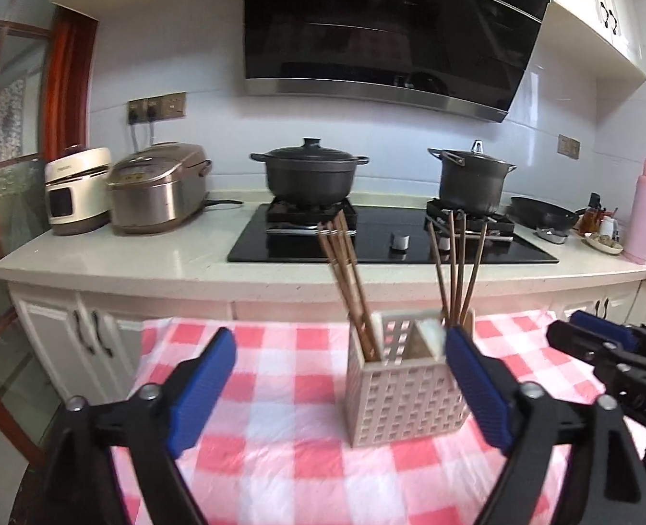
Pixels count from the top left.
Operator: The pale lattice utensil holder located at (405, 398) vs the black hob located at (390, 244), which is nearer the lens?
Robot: The closer one is the pale lattice utensil holder.
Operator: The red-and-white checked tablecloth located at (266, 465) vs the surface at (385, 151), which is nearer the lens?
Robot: The closer one is the red-and-white checked tablecloth located at (266, 465).
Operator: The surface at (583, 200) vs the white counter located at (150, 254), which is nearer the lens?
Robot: The closer one is the white counter located at (150, 254).
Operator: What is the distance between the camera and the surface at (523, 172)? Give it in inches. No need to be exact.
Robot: The camera is 40 inches from the surface at (523, 172).
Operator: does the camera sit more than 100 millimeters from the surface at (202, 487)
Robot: Yes.
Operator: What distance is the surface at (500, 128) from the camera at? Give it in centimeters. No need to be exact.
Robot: That's 94 centimeters.
